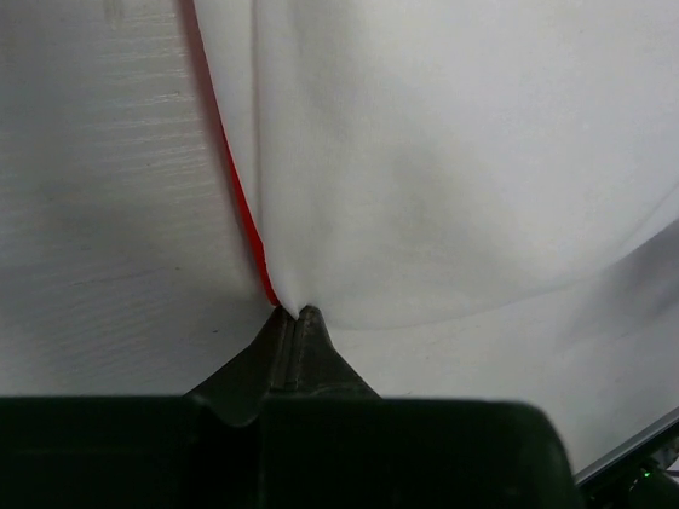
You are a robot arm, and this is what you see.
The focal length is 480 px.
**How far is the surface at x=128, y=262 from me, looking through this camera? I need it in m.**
~0.12 metres

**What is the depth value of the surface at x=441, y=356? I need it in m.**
~0.21 metres

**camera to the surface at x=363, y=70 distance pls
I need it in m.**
~0.12 metres

